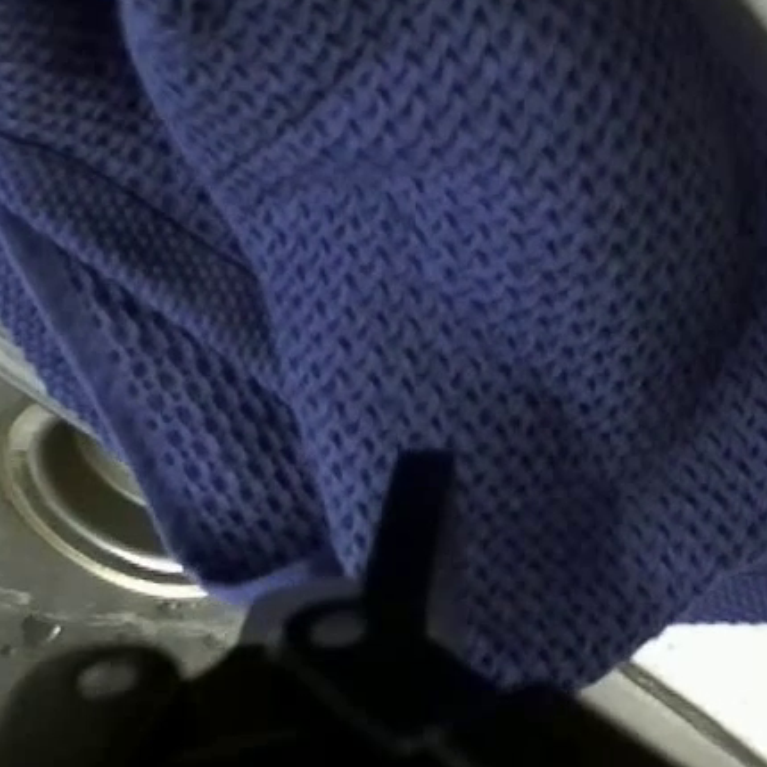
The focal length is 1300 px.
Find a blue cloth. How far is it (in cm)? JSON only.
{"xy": [389, 181], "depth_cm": 21.5}
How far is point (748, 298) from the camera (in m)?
0.242
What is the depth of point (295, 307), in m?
0.235
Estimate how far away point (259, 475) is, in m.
0.263
